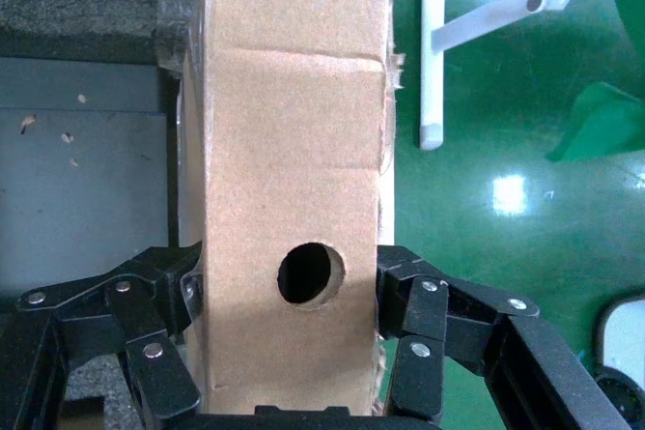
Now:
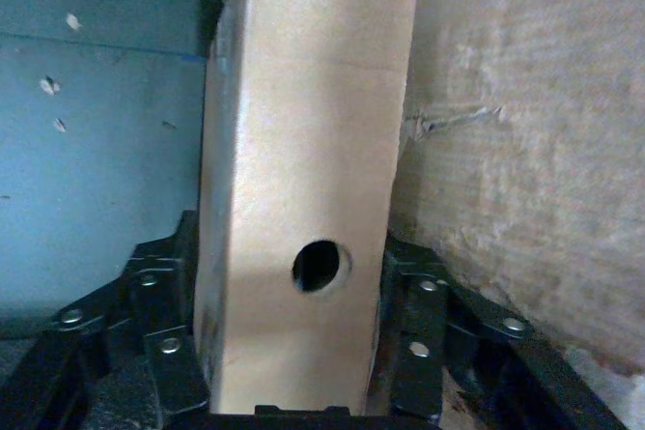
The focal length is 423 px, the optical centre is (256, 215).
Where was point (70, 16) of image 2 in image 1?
[79, 95]
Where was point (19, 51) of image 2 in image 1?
[48, 118]
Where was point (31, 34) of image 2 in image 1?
[55, 107]
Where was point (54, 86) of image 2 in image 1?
[70, 138]
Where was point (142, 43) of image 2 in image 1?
[124, 107]
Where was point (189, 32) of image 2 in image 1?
[154, 98]
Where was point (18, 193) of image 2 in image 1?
[48, 208]
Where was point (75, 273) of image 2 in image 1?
[88, 262]
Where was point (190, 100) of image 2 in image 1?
[158, 140]
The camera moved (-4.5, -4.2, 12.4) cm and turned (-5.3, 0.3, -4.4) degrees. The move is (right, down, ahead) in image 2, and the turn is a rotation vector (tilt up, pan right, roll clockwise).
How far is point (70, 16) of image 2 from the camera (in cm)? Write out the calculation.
Same point in image 1: (79, 95)
Lens distortion: small
Corrected for the turn = (79, 95) rotated by (5.3, -0.3, 4.4) degrees = (82, 37)
Parallax in y = 37 - 16 = 21 px
Pixels from centre = 37 - 215 = -178 px
Depth = (focal length · move down - pixels from centre · move ahead) / parallax = (423 · (-4.2) - (-178) · 12.4) / 21 = (-1776.6 - (-2207.2)) / 21 = 430.6 / 21 = 20.5 cm
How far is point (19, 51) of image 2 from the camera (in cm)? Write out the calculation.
Same point in image 1: (48, 118)
Lens distortion: small
Corrected for the turn = (48, 118) rotated by (5.3, -0.3, 4.4) degrees = (49, 59)
Parallax in x = 49 - 19 = 30 px
Pixels from centre = 49 - 256 = -207 px
Depth = (focal length · move right - pixels from centre · move ahead) / parallax = (423 · (-4.5) - (-207) · 12.4) / 30 = (-1903.5 - (-2566.8)) / 30 = 663.3 / 30 = 22.1 cm
